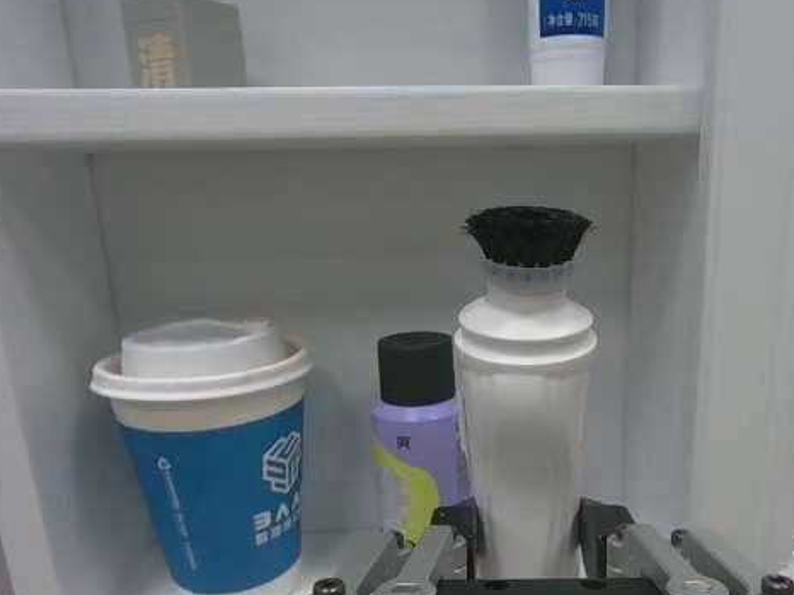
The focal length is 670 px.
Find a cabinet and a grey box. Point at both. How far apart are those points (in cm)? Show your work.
Cabinet: pixel (321, 113), depth: about 23.9 cm
Grey box: pixel (184, 33), depth: about 26.1 cm
Gap in the image plane: about 7.2 cm
Depth gap = 26.1 - 23.9 = 2.2 cm
Straight-line distance = sqrt(gap in the image plane^2 + depth gap^2) = sqrt(7.2^2 + 2.2^2) = 7.5 cm
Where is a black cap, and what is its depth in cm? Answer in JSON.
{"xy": [416, 369], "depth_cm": 29.5}
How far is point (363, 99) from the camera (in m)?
0.240
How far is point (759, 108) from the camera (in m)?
0.238
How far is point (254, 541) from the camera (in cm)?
29.5
